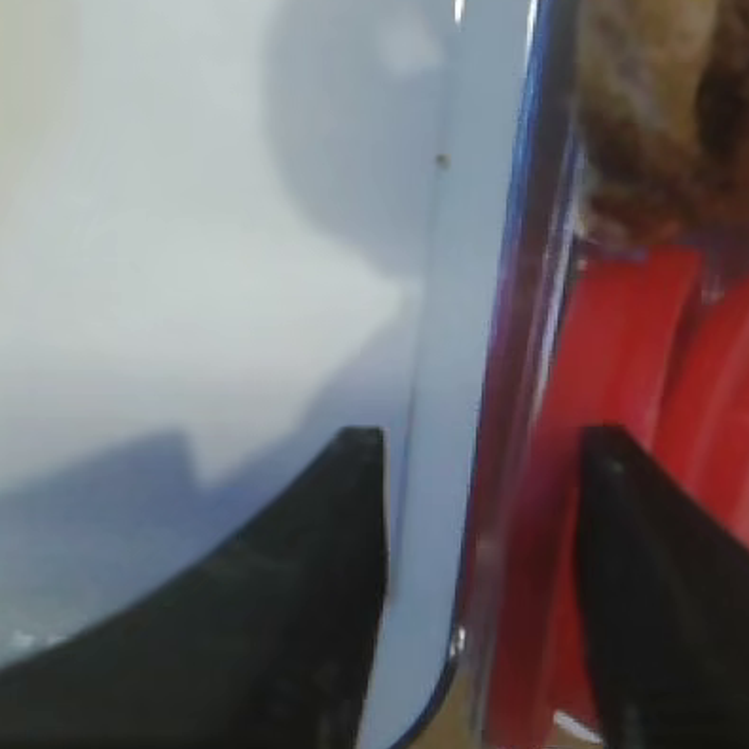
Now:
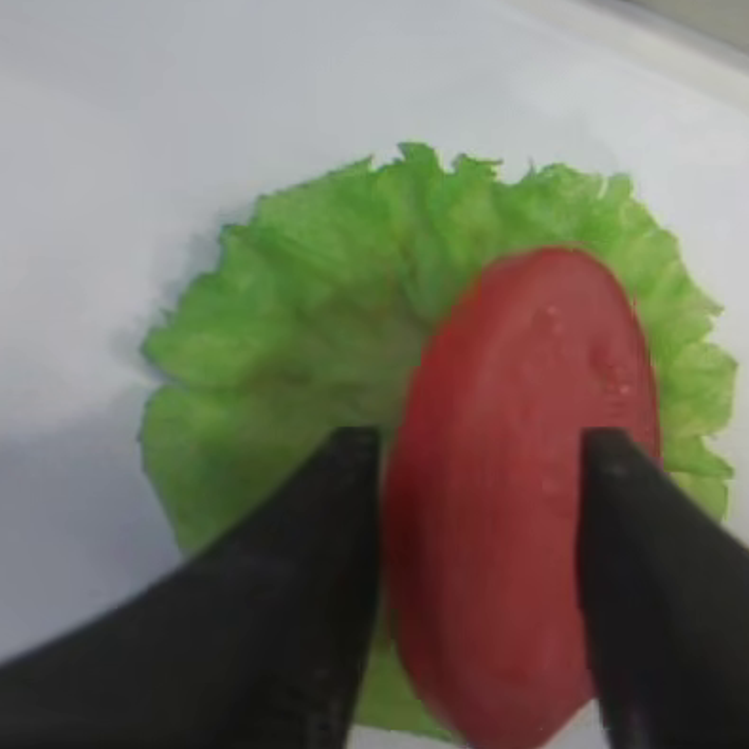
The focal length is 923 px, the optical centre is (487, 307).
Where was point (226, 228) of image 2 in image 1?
out of view
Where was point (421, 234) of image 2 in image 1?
out of view
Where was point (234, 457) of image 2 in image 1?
out of view
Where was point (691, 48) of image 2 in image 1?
out of view
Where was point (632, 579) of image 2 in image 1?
on the gripper
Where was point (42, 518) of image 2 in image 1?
out of view
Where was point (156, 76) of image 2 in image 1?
out of view
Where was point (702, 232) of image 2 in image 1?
out of view
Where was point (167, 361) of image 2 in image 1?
out of view
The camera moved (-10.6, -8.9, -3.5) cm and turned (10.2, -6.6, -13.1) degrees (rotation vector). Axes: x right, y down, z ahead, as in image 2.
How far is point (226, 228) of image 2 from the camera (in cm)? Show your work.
Match in image 1: out of view, so can't triangulate
Depth by eye ≈ 18.4 cm
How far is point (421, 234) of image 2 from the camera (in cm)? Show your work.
Match in image 1: out of view, so can't triangulate
Depth by eye ≈ 18.6 cm
